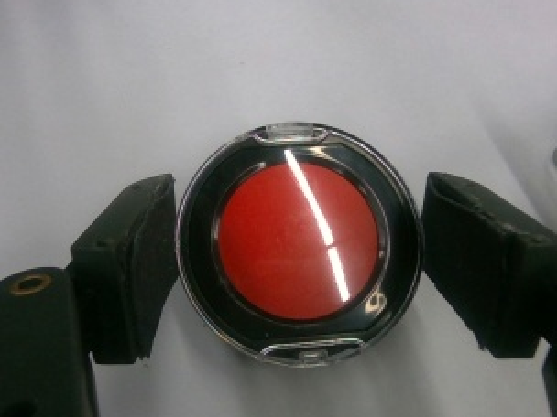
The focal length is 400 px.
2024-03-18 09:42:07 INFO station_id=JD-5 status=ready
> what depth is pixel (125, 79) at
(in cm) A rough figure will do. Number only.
14
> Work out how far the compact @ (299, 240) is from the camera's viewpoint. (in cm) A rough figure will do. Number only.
9
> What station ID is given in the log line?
The station ID is JD-5.
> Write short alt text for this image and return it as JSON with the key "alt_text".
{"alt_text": "Round black compact with a red centre between two dark gripper fingers on a pale surface"}
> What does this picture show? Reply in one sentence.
A round black case with a clear lid and a red centre sits on a pale surface between two dark gripper fingers.
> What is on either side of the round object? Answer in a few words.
The dark gripper fingers
